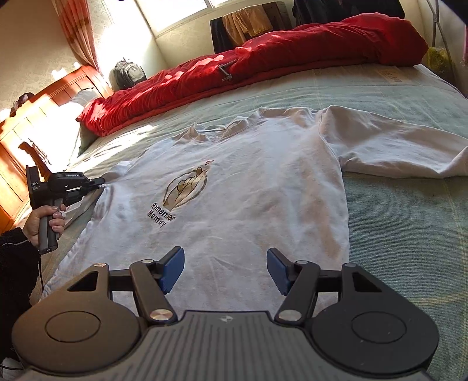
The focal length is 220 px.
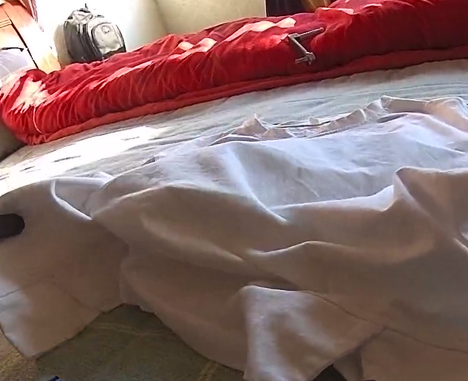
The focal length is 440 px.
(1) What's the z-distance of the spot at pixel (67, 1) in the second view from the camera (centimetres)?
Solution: 198.8 cm
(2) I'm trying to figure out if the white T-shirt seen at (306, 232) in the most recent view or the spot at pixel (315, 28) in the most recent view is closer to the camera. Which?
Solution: The white T-shirt seen at (306, 232) in the most recent view
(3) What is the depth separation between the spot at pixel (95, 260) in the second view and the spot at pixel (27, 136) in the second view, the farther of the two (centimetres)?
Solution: 101.9 cm
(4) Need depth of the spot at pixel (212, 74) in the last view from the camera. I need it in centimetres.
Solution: 94.5 cm
